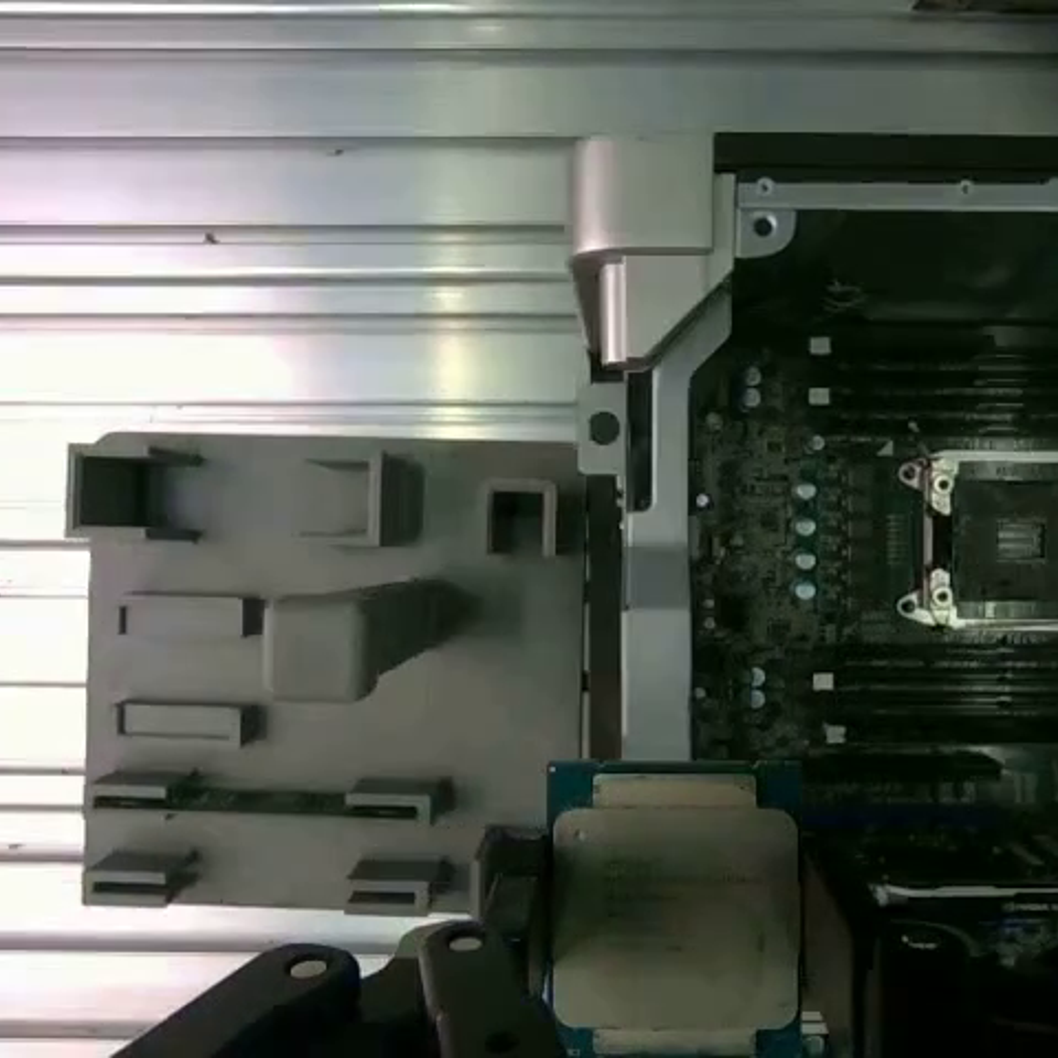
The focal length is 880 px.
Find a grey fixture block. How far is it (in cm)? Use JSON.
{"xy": [232, 726], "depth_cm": 37.0}
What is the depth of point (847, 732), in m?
0.365
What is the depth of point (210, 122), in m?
0.388
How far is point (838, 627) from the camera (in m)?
0.368
